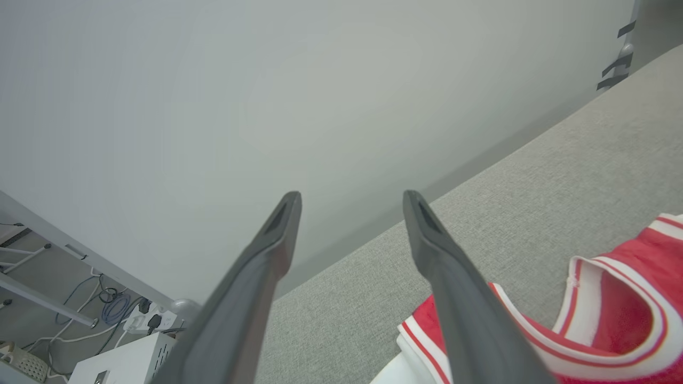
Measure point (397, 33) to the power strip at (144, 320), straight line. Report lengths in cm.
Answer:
approx 106.0 cm
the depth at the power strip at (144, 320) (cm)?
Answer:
I'd estimate 80.3 cm.
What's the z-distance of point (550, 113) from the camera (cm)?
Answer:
Close to 60.7 cm.
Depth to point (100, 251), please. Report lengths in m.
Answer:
Roughly 0.406 m.
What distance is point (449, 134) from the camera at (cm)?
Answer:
Close to 53.0 cm.
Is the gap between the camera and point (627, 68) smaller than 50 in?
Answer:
Yes.
